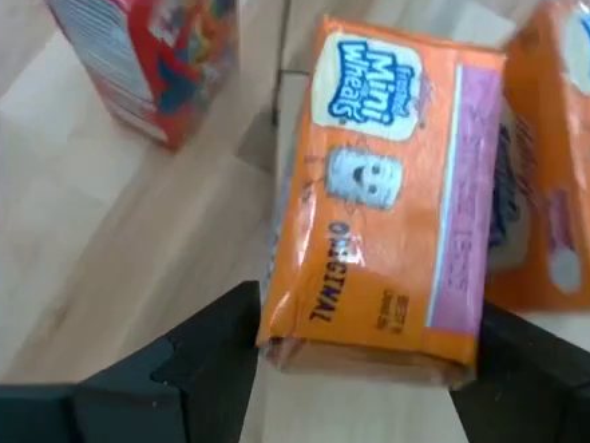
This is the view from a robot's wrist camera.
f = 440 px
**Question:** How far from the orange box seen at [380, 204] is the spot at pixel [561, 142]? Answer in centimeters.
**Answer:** about 4.6 centimeters

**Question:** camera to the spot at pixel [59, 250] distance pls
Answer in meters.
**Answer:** about 0.231 meters

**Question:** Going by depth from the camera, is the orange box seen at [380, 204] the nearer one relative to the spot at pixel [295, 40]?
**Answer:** yes

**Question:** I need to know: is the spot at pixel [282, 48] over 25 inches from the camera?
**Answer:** no

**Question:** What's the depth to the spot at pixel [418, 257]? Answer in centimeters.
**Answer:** about 7.9 centimeters

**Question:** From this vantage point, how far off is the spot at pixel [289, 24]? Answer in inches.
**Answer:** about 11.1 inches

